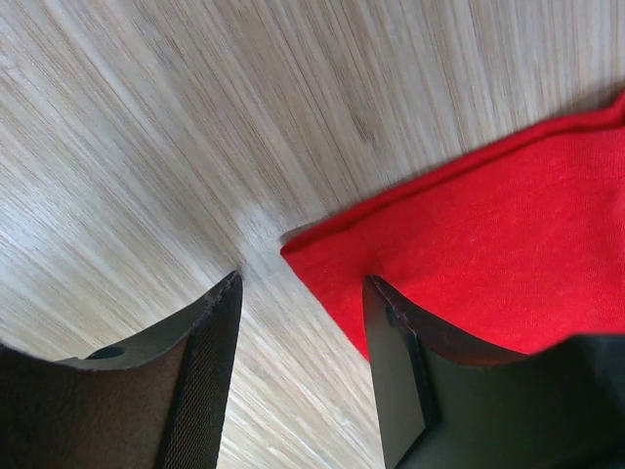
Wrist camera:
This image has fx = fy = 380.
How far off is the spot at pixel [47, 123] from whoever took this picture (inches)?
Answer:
4.3 in
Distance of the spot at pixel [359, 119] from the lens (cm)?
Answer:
11.7 cm
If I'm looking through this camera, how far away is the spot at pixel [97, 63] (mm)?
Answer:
102 mm
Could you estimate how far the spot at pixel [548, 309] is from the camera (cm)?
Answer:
17.3 cm
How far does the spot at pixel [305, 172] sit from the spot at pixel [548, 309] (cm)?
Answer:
13.1 cm
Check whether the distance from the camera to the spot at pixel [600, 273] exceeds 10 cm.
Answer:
yes
